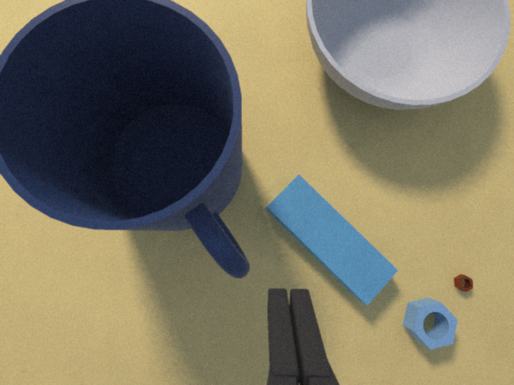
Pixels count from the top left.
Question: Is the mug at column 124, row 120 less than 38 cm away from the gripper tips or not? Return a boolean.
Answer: True

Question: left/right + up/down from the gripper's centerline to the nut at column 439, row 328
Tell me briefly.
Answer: 10.8 cm right and 7.4 cm down, then it's aligned.

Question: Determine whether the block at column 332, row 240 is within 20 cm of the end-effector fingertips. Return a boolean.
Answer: True

